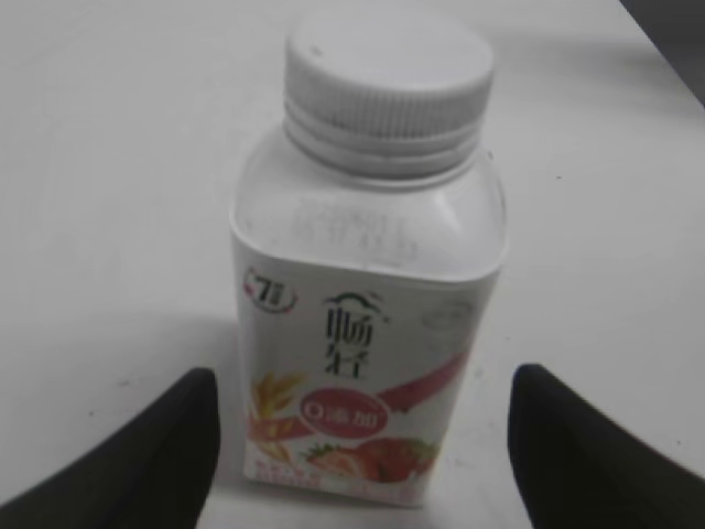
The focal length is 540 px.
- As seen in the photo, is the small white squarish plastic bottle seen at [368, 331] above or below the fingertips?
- above
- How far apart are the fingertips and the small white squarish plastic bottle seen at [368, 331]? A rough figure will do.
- roughly 2 centimetres
